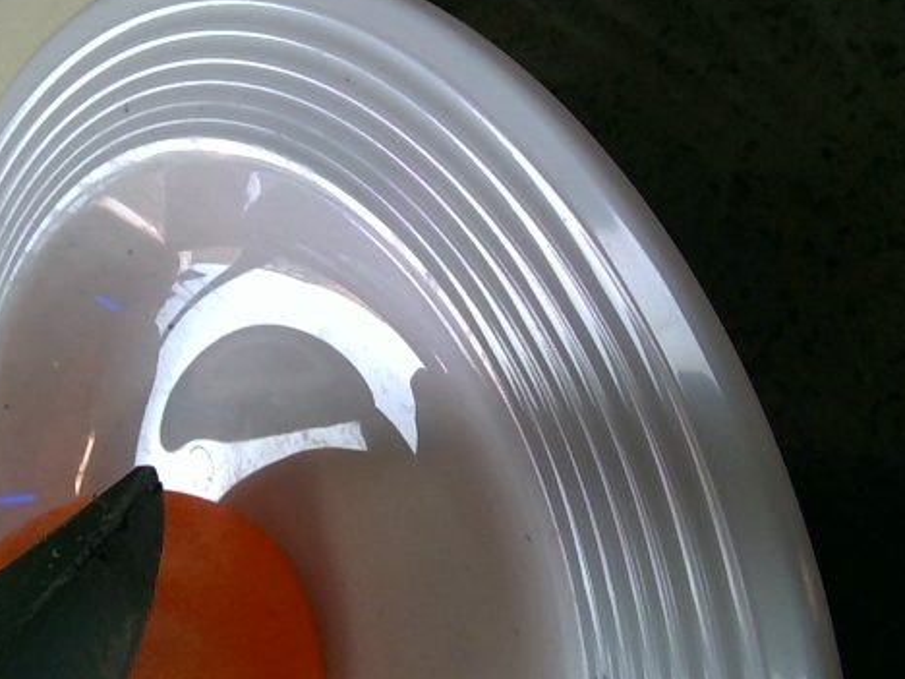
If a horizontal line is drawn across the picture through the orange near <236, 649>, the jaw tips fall above it.
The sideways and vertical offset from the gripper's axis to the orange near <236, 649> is 4 centimetres to the left and 4 centimetres down.
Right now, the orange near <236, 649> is 5 centimetres from the gripper tips.
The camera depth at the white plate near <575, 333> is 9 centimetres.
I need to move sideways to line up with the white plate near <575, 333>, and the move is 1 centimetre to the right.
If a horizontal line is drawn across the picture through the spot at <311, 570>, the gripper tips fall above it.
